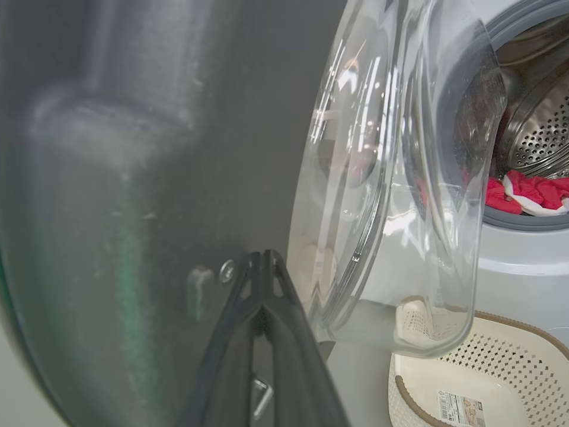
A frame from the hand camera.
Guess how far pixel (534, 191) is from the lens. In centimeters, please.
45.5 centimeters.
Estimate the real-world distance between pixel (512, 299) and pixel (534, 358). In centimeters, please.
10.3 centimeters.
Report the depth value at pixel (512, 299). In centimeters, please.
49.9 centimeters.
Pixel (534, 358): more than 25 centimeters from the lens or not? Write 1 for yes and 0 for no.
1
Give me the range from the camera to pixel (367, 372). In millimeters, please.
553 millimeters.
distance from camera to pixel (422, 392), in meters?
0.523 meters.
